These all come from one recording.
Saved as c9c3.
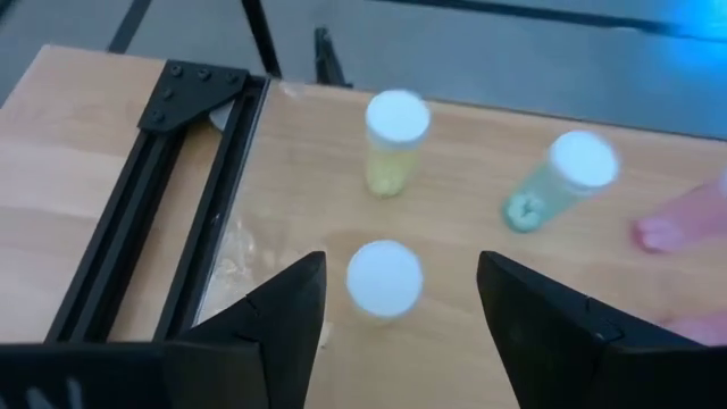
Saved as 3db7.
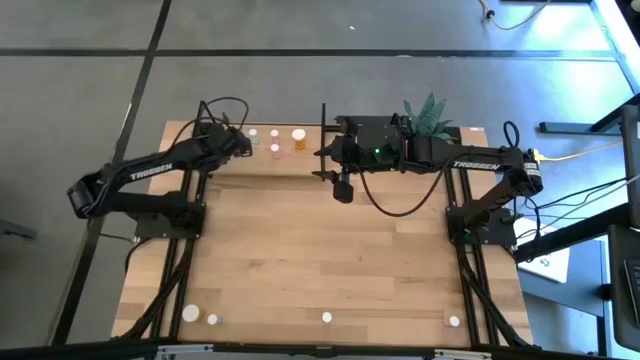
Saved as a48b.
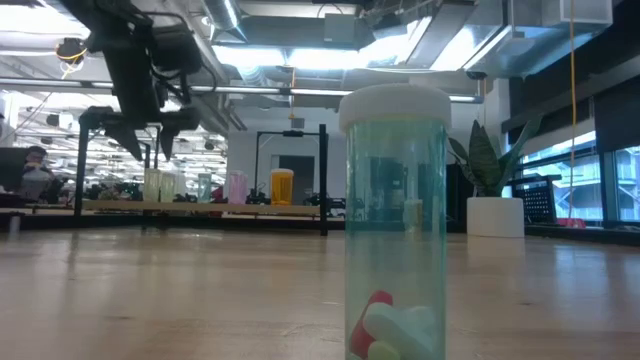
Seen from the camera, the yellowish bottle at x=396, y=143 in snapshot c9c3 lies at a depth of 15.4 centimetres.
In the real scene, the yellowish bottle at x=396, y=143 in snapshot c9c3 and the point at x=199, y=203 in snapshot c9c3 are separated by 13.7 centimetres, point to point.
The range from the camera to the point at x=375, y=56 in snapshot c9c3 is 136.6 centimetres.
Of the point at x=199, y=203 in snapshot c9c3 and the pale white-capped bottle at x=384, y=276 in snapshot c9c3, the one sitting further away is the point at x=199, y=203 in snapshot c9c3.
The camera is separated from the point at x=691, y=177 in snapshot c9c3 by 22.1 centimetres.
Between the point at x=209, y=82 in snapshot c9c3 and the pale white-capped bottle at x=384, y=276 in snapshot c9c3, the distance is 20.7 centimetres.
